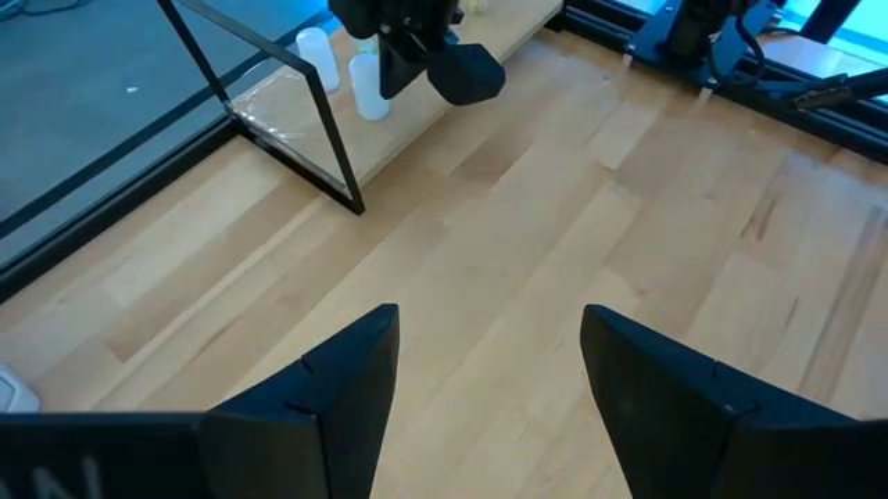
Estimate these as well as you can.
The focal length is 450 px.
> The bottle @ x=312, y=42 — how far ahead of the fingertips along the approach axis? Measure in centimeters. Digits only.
41.0
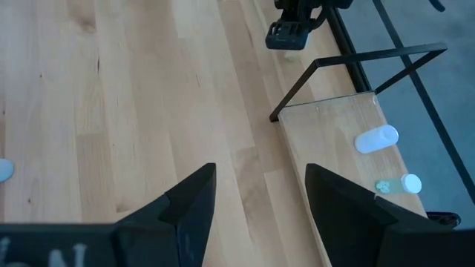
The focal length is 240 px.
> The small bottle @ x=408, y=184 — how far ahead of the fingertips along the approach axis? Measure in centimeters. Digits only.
19.5
